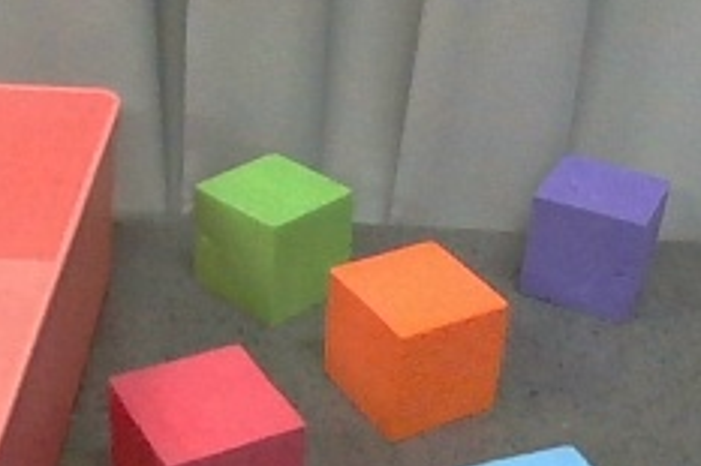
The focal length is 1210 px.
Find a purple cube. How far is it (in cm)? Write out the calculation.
Location: (600, 211)
Edges: (574, 304), (610, 167)
Size in pixels = sqrt((610 - 574)^2 + (304 - 167)^2) = 142 px
Real size ≈ 7.7 cm
Depth = focal length * real size / size in pixels = 1210 * 7.7 / 142 = 65.6 cm
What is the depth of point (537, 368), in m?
0.614
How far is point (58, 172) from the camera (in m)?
0.635
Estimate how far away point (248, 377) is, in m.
0.490
